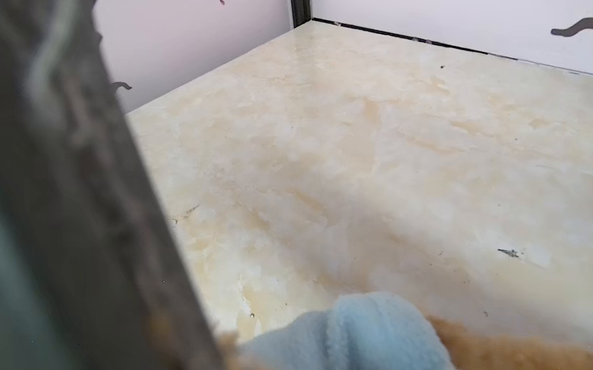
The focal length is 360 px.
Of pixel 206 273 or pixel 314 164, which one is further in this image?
pixel 314 164

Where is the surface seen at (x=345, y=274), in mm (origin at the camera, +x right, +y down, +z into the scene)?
(38, 69, 302)

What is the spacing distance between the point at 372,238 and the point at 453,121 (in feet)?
0.634

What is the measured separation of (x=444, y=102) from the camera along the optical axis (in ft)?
1.543

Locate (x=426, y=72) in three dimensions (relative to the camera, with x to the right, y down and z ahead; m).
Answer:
(0.176, -0.147, 0.531)

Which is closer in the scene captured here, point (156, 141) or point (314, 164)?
point (314, 164)

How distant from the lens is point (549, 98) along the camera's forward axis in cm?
44.7

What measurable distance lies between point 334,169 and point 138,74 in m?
0.429

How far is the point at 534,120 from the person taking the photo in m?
0.422

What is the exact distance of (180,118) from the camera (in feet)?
1.747

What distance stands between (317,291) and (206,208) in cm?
15.6

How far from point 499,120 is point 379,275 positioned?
0.245 metres

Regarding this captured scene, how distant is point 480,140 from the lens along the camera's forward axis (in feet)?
1.341

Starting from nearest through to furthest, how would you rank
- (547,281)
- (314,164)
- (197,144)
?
(547,281)
(314,164)
(197,144)

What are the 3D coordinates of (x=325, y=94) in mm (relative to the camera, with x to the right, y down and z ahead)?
(37, -121, 527)

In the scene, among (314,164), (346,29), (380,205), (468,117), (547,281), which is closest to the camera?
(547,281)

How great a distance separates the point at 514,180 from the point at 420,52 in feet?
0.940

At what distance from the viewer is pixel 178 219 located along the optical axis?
1.224 feet

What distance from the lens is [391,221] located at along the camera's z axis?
1.110 ft

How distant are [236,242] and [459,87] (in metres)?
0.346

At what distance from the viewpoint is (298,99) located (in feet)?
1.730

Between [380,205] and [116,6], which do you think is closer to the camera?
[380,205]

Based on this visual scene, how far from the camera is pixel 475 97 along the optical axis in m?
0.470
